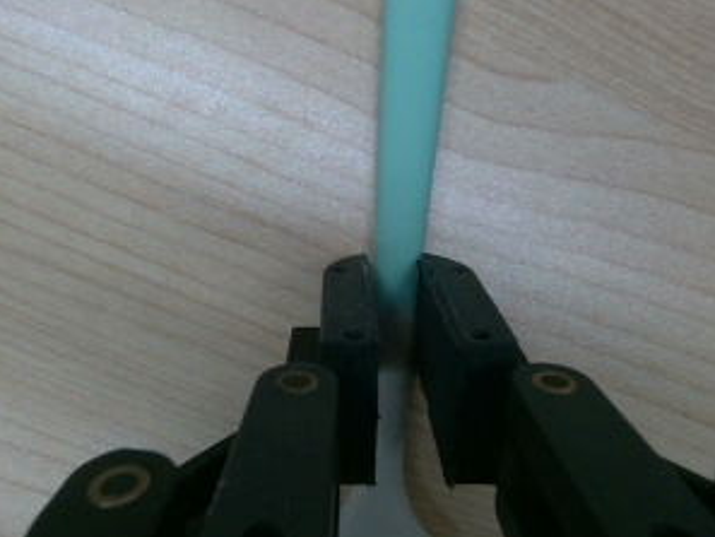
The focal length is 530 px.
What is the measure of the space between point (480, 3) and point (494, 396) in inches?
3.24

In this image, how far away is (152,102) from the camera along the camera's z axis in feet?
0.357

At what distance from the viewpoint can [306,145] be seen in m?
0.110

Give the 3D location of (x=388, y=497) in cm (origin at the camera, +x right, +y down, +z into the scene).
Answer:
(0.6, 4.2, 9.6)

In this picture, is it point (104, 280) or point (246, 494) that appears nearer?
point (246, 494)

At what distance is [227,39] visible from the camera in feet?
0.356

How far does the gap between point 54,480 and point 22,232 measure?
54 millimetres

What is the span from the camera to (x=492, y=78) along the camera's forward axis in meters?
0.110

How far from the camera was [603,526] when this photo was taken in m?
0.047

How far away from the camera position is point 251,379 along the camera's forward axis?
11.1 cm

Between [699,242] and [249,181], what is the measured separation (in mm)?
97

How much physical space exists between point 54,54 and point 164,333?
63 mm

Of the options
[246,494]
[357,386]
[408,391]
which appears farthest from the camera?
[408,391]

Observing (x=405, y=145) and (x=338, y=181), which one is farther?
(x=338, y=181)

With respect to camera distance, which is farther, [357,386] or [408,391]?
[408,391]

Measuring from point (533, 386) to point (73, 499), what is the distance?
0.054 m

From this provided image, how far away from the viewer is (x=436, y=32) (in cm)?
8.5

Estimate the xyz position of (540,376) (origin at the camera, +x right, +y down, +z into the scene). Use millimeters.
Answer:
(24, 14, 69)

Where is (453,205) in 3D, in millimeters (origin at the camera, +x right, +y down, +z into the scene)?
(20, -13, 111)

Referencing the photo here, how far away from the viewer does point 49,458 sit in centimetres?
11.1

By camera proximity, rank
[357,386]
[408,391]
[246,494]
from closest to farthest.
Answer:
[246,494], [357,386], [408,391]

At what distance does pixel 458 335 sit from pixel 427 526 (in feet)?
0.171

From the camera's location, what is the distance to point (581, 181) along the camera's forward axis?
0.111 metres
